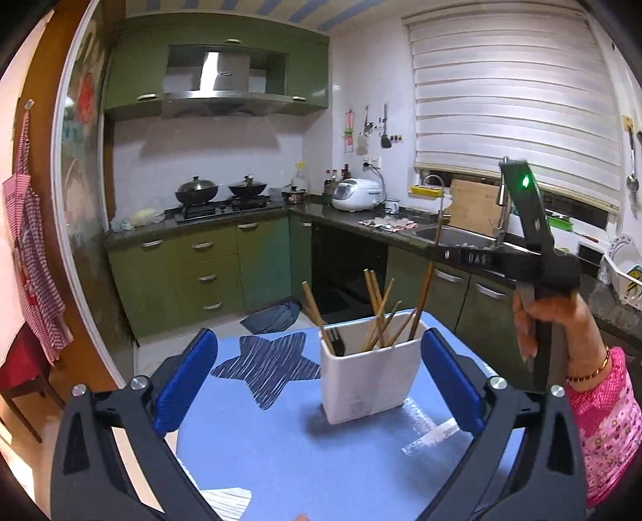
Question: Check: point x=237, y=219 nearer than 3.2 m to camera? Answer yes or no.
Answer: yes

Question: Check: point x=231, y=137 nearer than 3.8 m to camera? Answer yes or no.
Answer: yes

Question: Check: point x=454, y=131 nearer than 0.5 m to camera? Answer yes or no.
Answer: no

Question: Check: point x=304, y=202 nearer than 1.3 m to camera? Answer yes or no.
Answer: no

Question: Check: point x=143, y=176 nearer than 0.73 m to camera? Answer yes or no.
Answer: no

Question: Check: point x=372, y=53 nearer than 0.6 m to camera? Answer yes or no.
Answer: no

